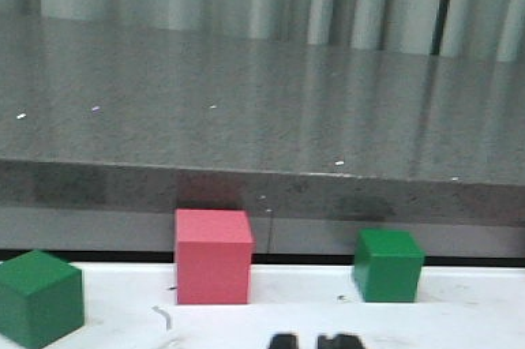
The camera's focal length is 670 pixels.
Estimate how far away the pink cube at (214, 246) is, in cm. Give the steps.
Actual span ≈ 8.0 cm
Edges: (214, 210), (214, 303)
Apparent span = 303 − 210 = 93 px
Distance from the camera = focal length × actual span / apparent span = 670 × 8.0 / 93 = 57.6 cm
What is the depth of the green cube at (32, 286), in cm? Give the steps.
Actual span ≈ 6.9 cm
Edges: (29, 253), (40, 346)
Apparent span = √((40 − 29)² + (346 − 253)²) = 94 px
Distance from the camera = focal length × actual span / apparent span = 670 × 6.9 / 94 = 49.2 cm
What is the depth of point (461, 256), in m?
0.676
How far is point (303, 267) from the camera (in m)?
0.632
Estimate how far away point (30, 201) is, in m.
0.562
